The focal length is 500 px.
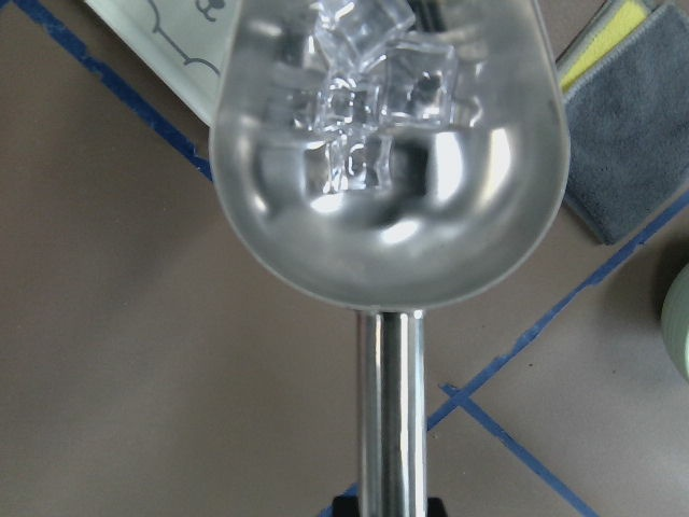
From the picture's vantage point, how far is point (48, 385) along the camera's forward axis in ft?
1.12

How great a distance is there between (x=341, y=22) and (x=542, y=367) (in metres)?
0.32

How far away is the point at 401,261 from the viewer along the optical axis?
0.14 metres

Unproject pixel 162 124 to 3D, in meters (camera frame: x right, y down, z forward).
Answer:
(-0.111, -0.080, 0.300)

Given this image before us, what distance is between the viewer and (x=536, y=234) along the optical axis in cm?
14.9

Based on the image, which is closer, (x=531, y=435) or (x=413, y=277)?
(x=413, y=277)

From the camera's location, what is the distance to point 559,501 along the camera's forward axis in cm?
43.7

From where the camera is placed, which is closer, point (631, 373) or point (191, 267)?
point (191, 267)

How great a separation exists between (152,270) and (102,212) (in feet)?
0.15

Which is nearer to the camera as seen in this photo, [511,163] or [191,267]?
[511,163]

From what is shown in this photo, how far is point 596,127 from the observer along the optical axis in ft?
1.05

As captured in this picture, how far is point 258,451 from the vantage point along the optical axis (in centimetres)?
38.1

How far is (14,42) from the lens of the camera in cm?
27.6

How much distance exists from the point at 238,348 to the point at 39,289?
0.13m

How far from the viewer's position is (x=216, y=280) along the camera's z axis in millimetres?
334

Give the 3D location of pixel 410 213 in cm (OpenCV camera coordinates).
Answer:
(2.0, -1.3, 15.0)

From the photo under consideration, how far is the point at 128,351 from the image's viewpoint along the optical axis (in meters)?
0.34

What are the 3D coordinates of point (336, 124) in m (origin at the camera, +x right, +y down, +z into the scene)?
(-0.003, -0.041, 0.154)

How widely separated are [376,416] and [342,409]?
27.0cm

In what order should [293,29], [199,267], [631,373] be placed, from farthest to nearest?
[631,373], [199,267], [293,29]

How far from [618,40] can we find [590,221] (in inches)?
4.56

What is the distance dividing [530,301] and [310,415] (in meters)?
0.18

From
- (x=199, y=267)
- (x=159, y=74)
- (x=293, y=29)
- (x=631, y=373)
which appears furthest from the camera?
(x=631, y=373)
